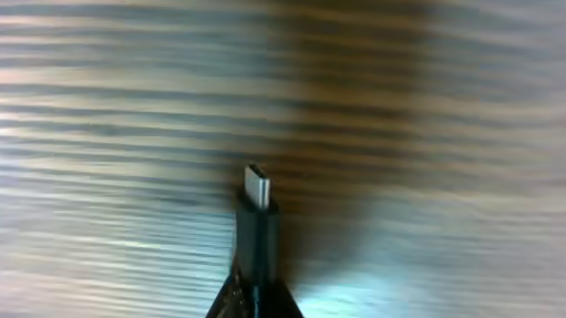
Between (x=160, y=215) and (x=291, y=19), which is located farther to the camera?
(x=160, y=215)

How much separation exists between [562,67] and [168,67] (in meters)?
0.075

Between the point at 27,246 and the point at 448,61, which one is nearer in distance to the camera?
the point at 448,61

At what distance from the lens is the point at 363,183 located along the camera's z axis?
82 millimetres

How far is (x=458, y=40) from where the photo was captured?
0.223 ft

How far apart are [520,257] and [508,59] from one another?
4.9 centimetres

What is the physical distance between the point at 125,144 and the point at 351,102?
51 millimetres

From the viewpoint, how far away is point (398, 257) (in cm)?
9.1

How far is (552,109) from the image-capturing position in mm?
73

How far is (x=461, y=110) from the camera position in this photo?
0.074 meters

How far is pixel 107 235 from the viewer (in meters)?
0.092

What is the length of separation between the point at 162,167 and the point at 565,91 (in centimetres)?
8.4

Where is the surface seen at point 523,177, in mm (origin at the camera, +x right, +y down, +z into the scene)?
(51, 4, 79)

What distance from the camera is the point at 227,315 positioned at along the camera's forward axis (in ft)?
0.223

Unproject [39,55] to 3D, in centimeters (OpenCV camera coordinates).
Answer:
(-5.1, -2.2, 7.2)

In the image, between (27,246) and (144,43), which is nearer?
(144,43)

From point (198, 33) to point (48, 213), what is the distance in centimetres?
6.3

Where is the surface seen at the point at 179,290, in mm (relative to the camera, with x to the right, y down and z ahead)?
(-29, 37, 100)

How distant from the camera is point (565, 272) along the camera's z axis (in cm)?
9.0

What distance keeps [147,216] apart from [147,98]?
0.102 feet

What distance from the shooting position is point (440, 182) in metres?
0.081
